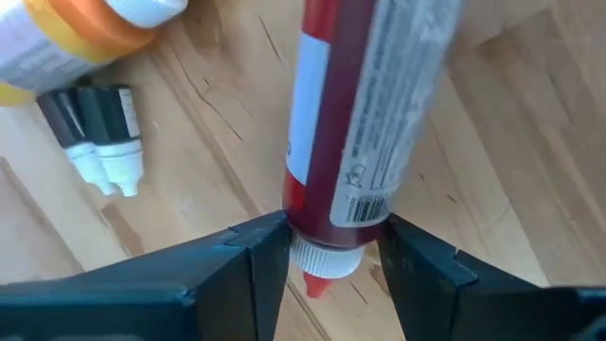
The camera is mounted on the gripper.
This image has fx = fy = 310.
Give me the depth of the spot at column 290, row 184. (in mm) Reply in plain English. The camera is separated from the spot at column 290, row 184 by 91 millimeters.
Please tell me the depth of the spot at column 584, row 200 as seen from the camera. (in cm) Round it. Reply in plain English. From the lens, the spot at column 584, row 200 is about 11 centimeters away.
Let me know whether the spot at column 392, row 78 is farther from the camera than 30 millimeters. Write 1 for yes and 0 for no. 1
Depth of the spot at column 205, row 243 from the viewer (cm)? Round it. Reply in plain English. The range from the camera to the spot at column 205, row 243 is 7 centimeters.
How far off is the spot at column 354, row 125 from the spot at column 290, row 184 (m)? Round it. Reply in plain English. The actual distance between the spot at column 290, row 184 and the spot at column 354, row 125 is close to 0.03 meters.
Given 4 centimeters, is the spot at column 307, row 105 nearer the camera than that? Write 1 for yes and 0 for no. 0
